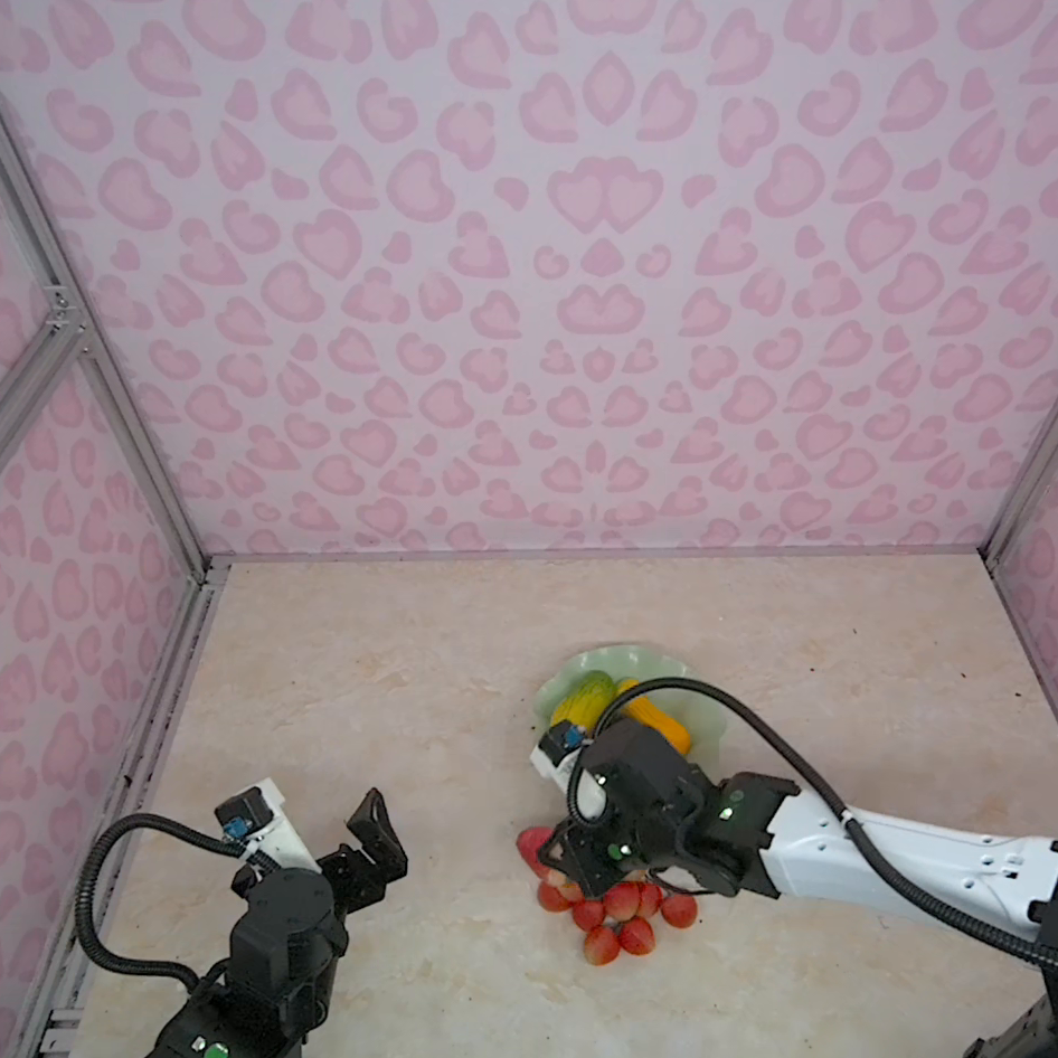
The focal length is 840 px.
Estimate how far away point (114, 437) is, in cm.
106.3
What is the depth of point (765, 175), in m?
0.877
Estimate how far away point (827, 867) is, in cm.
55.4
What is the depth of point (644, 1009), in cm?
83.6
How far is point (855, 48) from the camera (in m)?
0.797
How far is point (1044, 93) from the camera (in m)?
0.821
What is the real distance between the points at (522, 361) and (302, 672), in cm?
49.3
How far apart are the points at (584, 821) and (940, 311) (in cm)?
73.7
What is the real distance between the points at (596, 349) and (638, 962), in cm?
70.5
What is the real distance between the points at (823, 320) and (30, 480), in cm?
91.6
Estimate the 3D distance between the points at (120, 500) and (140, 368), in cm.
17.4
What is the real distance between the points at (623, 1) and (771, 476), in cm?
59.3
